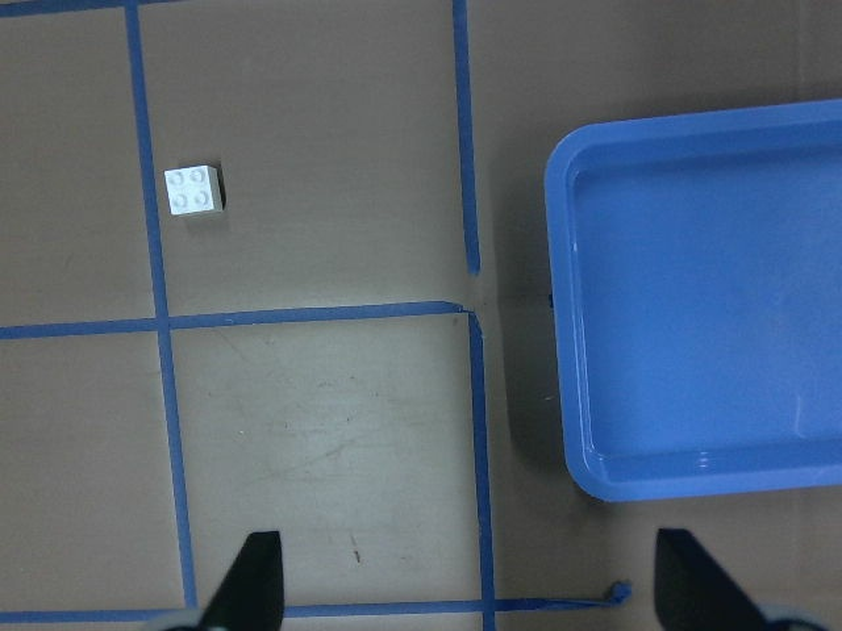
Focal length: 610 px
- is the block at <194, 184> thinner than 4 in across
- yes
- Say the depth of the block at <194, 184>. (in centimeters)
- Maybe 44.3 cm.
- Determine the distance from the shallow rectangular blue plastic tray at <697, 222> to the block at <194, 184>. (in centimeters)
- Around 36.7 cm, point to point.
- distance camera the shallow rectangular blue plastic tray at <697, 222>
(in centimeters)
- The camera is 44.5 cm from the shallow rectangular blue plastic tray at <697, 222>.
